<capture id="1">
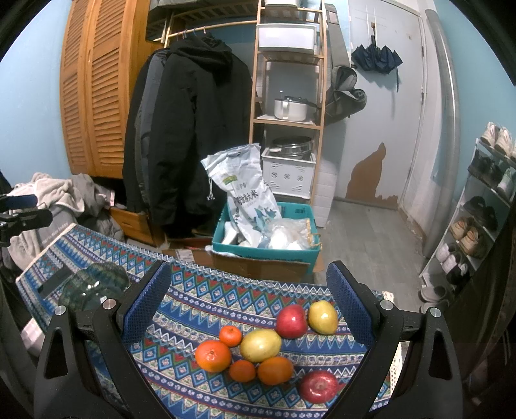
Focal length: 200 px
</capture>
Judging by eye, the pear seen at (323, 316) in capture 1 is 33 cm from the camera.
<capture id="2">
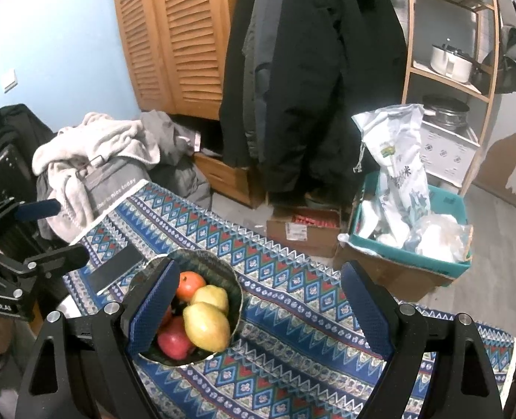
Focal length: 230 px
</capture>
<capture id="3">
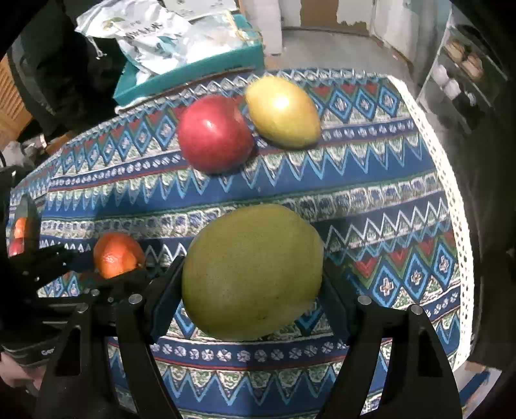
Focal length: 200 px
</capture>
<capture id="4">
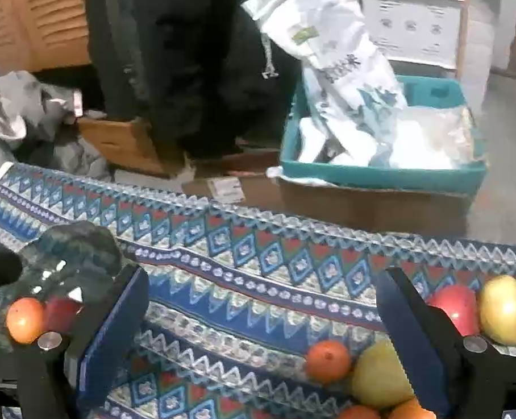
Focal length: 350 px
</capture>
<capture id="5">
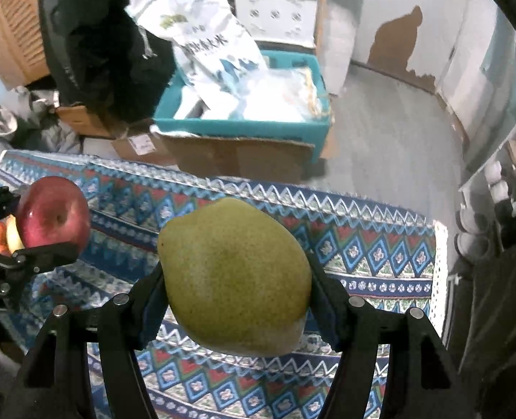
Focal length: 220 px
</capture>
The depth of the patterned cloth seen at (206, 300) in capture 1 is 42 cm.
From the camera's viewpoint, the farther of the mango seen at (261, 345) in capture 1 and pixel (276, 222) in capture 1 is pixel (276, 222) in capture 1.
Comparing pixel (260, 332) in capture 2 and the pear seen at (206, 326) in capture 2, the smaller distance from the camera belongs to the pear seen at (206, 326) in capture 2.
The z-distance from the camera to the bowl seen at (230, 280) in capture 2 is 43 cm.
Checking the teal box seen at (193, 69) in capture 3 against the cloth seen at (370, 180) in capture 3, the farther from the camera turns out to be the teal box.
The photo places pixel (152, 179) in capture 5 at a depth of 28 cm.
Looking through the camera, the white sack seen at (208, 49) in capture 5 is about 36 cm away.
